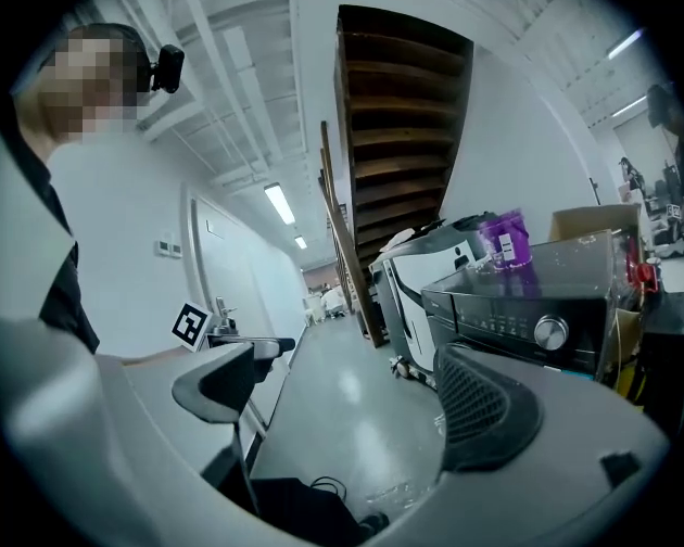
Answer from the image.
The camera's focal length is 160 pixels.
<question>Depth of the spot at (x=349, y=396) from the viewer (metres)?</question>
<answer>about 1.23 m</answer>
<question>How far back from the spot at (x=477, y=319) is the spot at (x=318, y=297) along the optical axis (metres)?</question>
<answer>about 3.91 m</answer>
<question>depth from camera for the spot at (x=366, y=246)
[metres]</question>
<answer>about 2.12 m</answer>
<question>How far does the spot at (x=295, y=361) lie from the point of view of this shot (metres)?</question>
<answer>about 2.29 m</answer>
